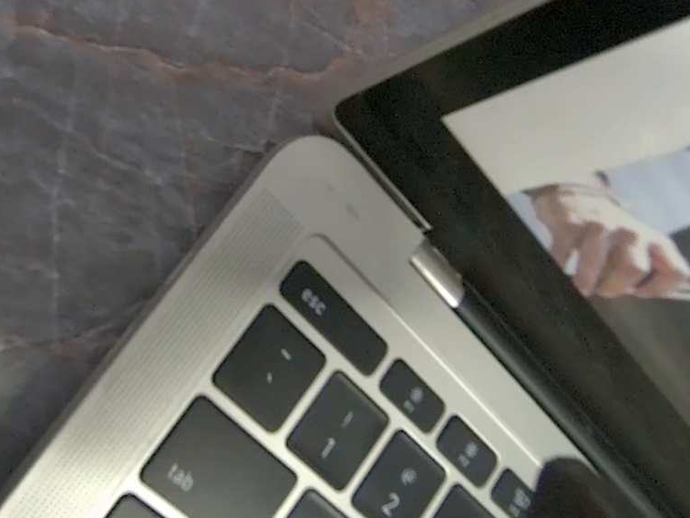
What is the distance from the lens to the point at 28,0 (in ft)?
0.285

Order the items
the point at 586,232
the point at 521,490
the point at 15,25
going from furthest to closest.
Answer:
the point at 521,490 > the point at 586,232 > the point at 15,25

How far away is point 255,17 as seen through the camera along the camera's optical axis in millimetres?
108

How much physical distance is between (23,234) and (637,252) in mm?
99

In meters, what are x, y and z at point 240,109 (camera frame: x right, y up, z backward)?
(-0.019, 0.026, -0.110)

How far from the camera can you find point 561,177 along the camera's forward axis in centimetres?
10.3

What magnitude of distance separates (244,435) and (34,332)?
41mm

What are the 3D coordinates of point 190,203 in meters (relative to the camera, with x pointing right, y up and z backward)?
(-0.028, 0.009, -0.108)

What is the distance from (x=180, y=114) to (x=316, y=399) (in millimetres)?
55

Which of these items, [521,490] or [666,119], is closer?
[666,119]

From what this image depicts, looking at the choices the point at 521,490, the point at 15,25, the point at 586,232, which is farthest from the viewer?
the point at 521,490

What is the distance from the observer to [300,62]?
0.374ft

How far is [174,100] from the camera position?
10.3 cm

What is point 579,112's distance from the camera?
93 mm

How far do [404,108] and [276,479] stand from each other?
0.217ft

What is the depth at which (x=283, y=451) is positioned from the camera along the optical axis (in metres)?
0.119

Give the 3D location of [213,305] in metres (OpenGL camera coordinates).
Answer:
(-0.023, -0.007, -0.108)

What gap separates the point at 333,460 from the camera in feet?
0.408

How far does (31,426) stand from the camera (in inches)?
3.96

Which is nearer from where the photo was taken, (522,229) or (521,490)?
(522,229)

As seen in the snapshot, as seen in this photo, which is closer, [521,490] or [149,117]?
[149,117]
